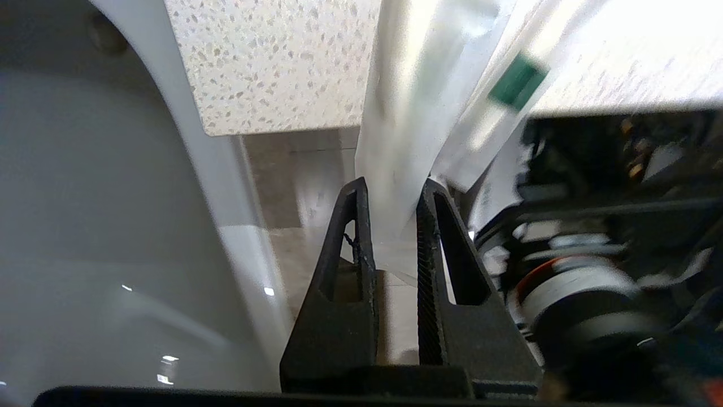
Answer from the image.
is the spot at pixel (x=244, y=242) more distant from the lens than the spot at pixel (x=598, y=288)
yep
Could you work out the distance between the spot at pixel (x=316, y=64) and the spot at pixel (x=566, y=243)? In centimetres, please.
24.2 cm
Which object, the spot at pixel (x=491, y=141) or the spot at pixel (x=566, y=243), has more distance to the camera?
the spot at pixel (x=566, y=243)
How far away does the spot at pixel (x=316, y=64) sit from the point where this was shot? In centimetres, please.
21.9 cm
